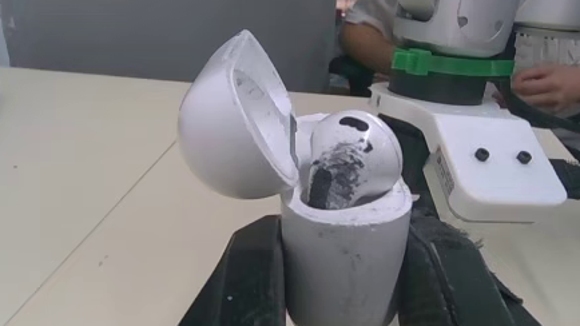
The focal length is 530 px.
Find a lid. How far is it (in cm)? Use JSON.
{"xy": [235, 118], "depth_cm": 7.4}
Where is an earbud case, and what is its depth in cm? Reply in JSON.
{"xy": [245, 144], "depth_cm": 7.5}
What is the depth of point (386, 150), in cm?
7.8
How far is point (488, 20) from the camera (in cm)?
22.5
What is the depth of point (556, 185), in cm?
19.4
